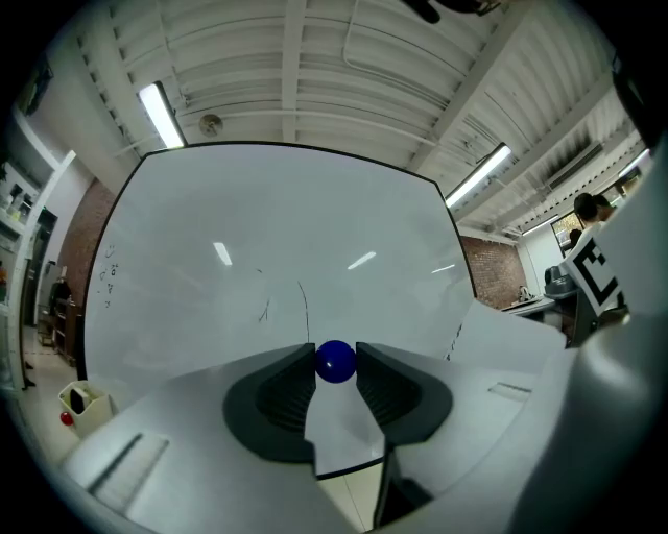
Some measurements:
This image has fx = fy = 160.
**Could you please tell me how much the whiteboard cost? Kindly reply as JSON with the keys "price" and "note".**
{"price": null, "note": "The price cannot be determined from the photo."}

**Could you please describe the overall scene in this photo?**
A gripper with dark fingertips holds a round blue object in front of a large whiteboard with a few dark pen marks on it. The room has a white beamed ceiling with bright light fixtures and some brick wall visible on both sides. A person with dark hair is partly visible at the right, and a light-coloured bin stands at the lower left.

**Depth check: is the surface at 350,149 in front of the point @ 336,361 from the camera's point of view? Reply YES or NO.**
NO.

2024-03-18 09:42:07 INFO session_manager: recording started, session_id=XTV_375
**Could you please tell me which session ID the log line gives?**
The session ID in the log line is XTV_375.

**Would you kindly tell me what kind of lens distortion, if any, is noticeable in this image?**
Strong fisheye distortion with dark corners.

